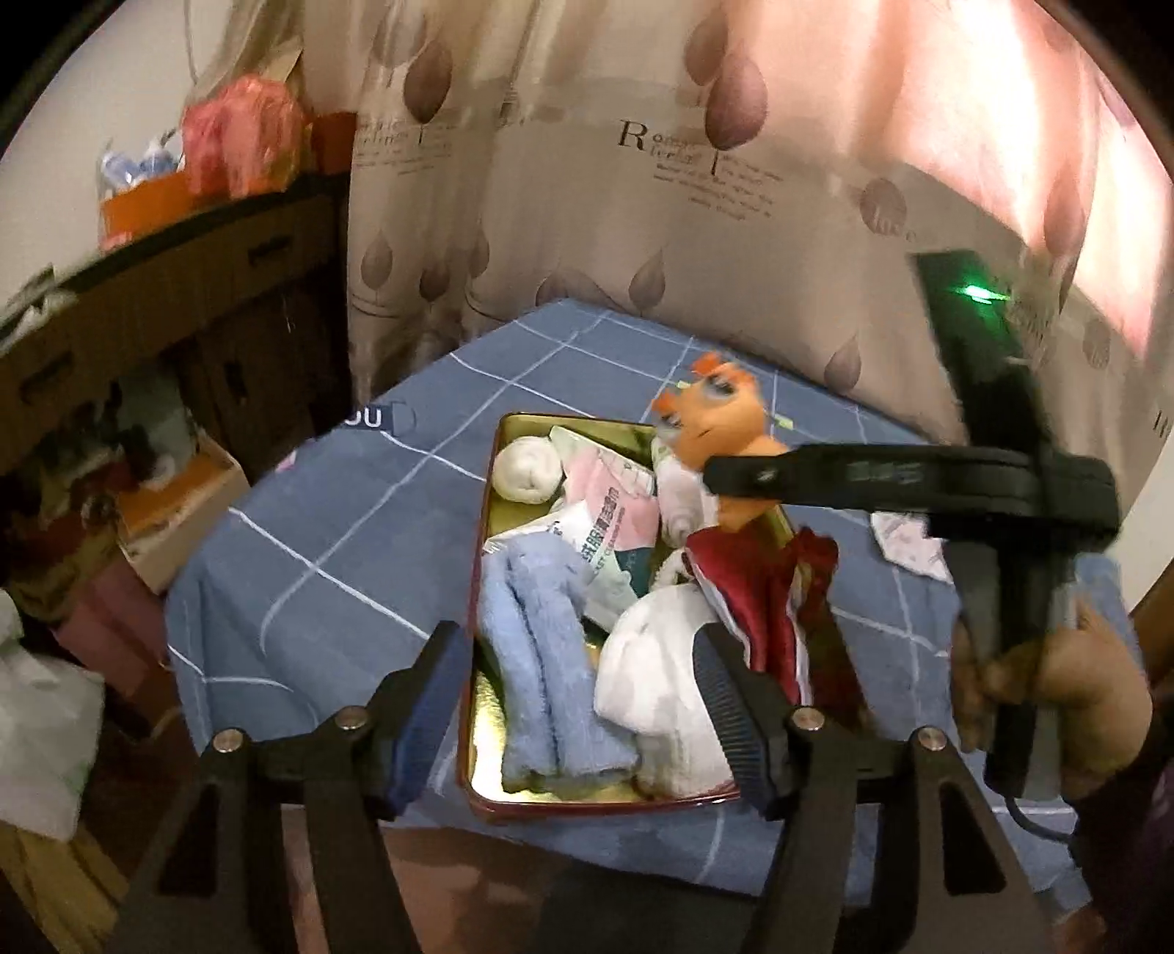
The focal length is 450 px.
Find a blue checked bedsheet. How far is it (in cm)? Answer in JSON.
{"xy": [320, 588], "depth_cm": 22.5}
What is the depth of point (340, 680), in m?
0.190
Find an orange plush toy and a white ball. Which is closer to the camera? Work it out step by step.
Orange plush toy: pixel (719, 415), depth ≈ 19.6 cm
White ball: pixel (527, 468), depth ≈ 28.4 cm
Comparison: 19.6 < 28.4
Closer to the camera: orange plush toy
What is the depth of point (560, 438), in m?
0.301
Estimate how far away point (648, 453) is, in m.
0.312
